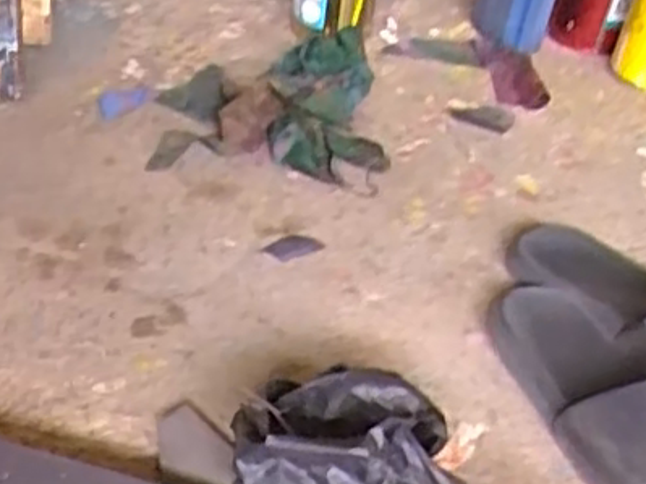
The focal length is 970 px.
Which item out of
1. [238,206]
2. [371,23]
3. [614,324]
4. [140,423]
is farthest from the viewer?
[371,23]

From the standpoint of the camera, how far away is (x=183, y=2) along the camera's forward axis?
4.228ft

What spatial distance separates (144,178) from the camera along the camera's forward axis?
100.1 cm

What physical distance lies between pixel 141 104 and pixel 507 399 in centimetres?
53.3

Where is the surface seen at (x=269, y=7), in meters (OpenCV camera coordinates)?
(-0.072, -0.304, 1.292)

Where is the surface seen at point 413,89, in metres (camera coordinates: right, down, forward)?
(0.103, -0.177, 1.183)

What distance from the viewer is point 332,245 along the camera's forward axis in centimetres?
94.6

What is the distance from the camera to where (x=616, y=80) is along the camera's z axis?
4.003 feet

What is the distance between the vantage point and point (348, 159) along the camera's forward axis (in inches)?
41.56

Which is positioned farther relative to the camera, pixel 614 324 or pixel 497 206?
pixel 497 206

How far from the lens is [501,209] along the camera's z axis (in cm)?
102.2

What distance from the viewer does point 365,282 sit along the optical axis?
3.011 feet

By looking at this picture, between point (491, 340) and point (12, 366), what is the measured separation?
0.416 meters

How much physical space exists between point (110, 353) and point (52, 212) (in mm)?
190

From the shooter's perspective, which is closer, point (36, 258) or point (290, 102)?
point (36, 258)

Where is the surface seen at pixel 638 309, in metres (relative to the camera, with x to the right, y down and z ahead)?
(0.267, 0.060, 0.871)

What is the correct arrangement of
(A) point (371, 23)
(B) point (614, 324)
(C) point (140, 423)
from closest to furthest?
(C) point (140, 423)
(B) point (614, 324)
(A) point (371, 23)

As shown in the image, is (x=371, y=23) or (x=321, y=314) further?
(x=371, y=23)

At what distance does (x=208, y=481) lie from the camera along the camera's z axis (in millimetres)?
698

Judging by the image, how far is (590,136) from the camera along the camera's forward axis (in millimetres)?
1131

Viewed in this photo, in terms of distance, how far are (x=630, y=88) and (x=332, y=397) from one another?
2.232 feet

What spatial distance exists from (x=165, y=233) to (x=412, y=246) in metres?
0.238

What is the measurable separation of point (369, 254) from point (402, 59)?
382 millimetres
